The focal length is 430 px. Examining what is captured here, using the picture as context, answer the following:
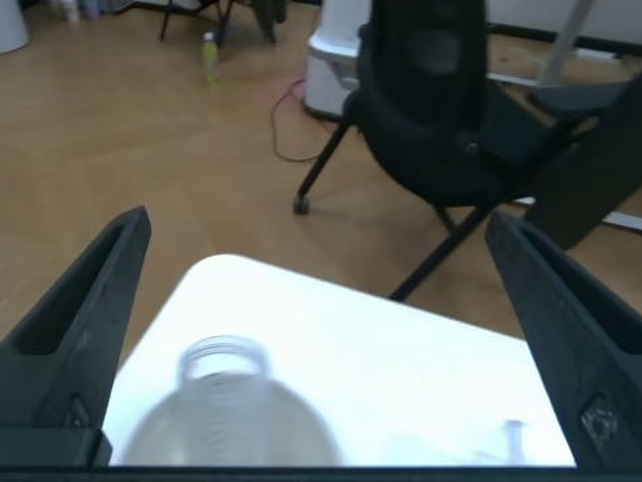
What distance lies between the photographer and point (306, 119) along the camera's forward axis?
1.798 m

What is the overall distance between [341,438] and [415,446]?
0.127 feet

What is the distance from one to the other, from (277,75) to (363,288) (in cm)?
128.7

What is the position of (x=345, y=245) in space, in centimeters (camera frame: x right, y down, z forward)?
(7.2, 1.4, 131.8)

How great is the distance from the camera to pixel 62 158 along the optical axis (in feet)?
4.853

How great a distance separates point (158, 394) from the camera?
0.235 meters

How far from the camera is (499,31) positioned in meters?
2.739

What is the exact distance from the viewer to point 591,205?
779 mm

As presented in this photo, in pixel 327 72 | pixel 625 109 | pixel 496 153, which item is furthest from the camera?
pixel 327 72

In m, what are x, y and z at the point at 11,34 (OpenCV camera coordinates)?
(-1.538, -1.029, 2.000)

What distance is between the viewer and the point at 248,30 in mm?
2401

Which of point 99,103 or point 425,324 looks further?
point 99,103

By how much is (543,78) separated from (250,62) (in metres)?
1.429

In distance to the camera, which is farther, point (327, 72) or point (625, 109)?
point (327, 72)

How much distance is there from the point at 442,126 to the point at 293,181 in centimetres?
81.6

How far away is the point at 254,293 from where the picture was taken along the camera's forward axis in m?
0.293

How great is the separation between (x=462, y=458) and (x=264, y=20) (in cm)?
229.3

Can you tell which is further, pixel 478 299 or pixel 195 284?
pixel 478 299

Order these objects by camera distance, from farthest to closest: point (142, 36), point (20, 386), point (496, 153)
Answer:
point (142, 36) → point (496, 153) → point (20, 386)

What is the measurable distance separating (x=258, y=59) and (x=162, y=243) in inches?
50.82

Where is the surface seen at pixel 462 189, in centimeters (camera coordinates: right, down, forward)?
(25.4, -9.3, 80.7)

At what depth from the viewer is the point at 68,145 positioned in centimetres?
153.9

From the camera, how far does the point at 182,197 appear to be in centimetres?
139.6
